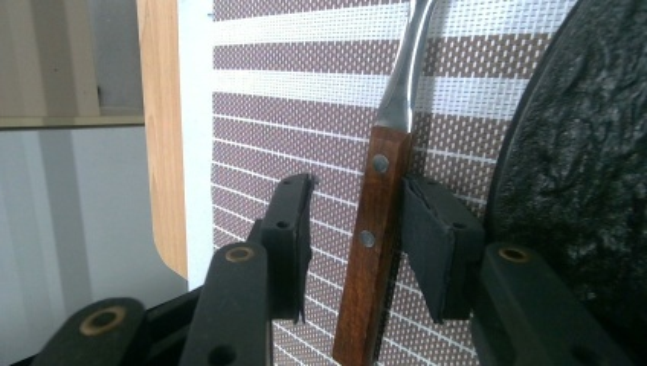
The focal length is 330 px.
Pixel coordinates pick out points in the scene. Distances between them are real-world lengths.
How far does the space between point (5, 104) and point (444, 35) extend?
1.202 m

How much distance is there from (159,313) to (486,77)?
3.97 inches

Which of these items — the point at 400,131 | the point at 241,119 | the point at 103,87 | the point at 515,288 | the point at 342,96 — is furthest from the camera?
the point at 103,87

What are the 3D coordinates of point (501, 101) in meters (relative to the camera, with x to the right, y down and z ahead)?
(0.050, -0.023, 0.093)

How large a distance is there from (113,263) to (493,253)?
1337mm

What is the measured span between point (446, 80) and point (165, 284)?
55.66 inches

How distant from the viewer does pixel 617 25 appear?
0.198 feet

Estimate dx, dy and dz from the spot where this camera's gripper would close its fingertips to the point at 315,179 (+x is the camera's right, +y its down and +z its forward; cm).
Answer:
(-1.3, -0.9, 2.8)

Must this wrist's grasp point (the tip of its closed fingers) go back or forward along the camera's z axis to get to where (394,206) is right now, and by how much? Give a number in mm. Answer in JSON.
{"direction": "back", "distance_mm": 18}

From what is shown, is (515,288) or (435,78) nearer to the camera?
(515,288)

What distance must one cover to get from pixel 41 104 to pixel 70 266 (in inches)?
19.70

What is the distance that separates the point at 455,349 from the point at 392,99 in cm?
8.7

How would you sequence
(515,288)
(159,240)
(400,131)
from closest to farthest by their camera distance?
(515,288) < (400,131) < (159,240)

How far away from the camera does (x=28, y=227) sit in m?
0.950

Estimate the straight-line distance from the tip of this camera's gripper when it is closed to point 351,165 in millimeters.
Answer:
21

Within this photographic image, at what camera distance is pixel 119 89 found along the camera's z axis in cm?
113.9

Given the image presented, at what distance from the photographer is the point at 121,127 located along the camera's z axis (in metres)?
1.097

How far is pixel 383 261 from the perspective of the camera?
0.328 feet

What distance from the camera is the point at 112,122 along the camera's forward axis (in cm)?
108.6

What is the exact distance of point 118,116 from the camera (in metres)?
1.108

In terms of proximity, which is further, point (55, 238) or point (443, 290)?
point (55, 238)

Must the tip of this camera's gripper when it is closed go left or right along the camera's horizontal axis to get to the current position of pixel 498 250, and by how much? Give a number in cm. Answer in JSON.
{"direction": "right", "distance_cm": 2.5}

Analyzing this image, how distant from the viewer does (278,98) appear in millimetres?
147

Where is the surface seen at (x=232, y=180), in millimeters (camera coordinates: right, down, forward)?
(-49, -1, 177)

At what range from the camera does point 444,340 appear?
0.115 metres

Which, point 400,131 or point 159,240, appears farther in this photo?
point 159,240

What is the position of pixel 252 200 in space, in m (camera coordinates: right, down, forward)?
(-0.037, 0.009, 0.170)
